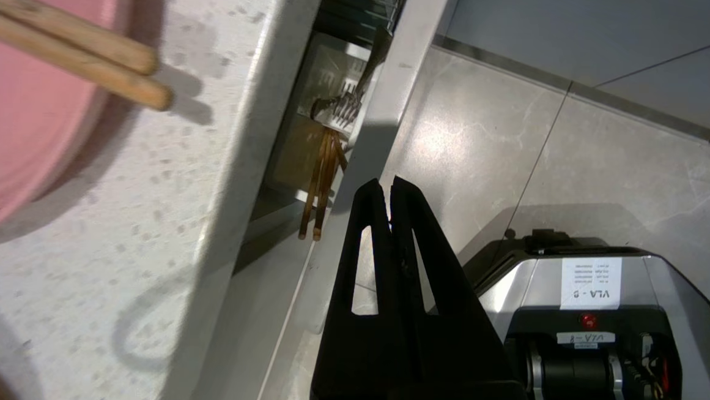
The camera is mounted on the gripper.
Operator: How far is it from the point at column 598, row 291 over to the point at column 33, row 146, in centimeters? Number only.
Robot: 82
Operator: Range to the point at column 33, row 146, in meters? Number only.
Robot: 0.16
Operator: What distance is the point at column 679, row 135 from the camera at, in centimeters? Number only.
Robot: 86
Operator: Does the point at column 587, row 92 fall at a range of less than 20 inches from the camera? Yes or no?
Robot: No
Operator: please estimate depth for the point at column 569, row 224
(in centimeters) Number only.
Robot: 94
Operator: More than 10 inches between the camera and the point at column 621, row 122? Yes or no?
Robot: Yes
